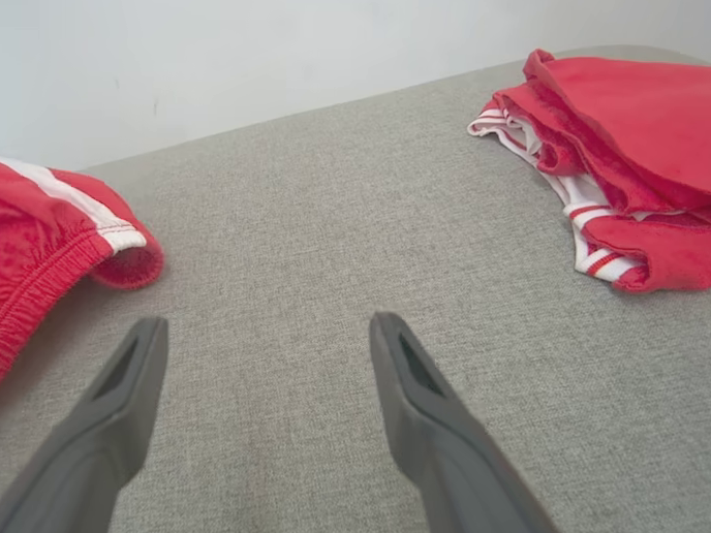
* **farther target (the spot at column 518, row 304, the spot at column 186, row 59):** spot at column 186, row 59
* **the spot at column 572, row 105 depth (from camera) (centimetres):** 25.8
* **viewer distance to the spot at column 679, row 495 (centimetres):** 15.0
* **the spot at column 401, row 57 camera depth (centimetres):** 60.6
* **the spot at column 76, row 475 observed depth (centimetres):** 6.5
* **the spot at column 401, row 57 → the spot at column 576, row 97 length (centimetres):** 37.6
